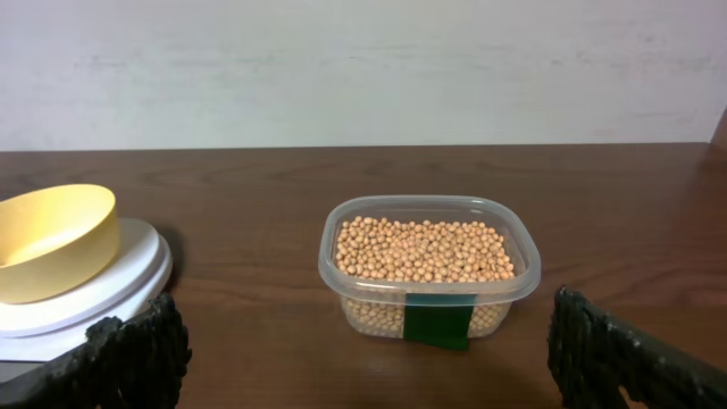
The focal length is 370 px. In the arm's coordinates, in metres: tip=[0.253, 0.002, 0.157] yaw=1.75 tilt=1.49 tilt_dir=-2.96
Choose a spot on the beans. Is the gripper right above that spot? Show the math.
Beans: pixel (423, 250)
Going straight down, the gripper lands: below the picture
Error right in the picture ≈ 0.045 m
Error up in the picture ≈ 0.175 m
Picture right, in the arm's axes = (cos(yaw), sin(yaw)) = (cos(1.75), sin(1.75)) = (-0.178, 0.984)
Picture up, in the arm's axes = (-sin(yaw), cos(yaw)) = (-0.984, -0.178)
Move = error right · picture right + error up · picture up = 0.045 · (-0.178, 0.984) + 0.175 · (-0.984, -0.178) = (-0.180, 0.013) m
Goal = tip + move = (0.253, 0.002) + (-0.180, 0.013) = (0.073, 0.015) m
Length of the move = √((-0.180)² + 0.013²) = 0.180 m
Lined up (within 0.02 m)? 0.180 ≥ 0.02, so no
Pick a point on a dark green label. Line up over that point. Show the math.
Dark green label: pixel (439, 320)
Going straight down, the gripper lands: below the picture
Error right in the picture ≈ 0.051 m
Error up in the picture ≈ 0.125 m
Picture right, in the arm's axes = (cos(yaw), sin(yaw)) = (cos(1.75), sin(1.75)) = (-0.178, 0.984)
Picture up, in the arm's axes = (-sin(yaw), cos(yaw)) = (-0.984, -0.178)
Move = error right · picture right + error up · picture up = 0.051 · (-0.178, 0.984) + 0.125 · (-0.984, -0.178) = (-0.132, 0.028) m
Goal = tip + move = (0.253, 0.002) + (-0.132, 0.028) = (0.121, 0.030) m
Length of the move = √((-0.132)² + 0.028²) = 0.135 m
Already lined up (within 0.02 m)? 0.135 ≥ 0.02, so no
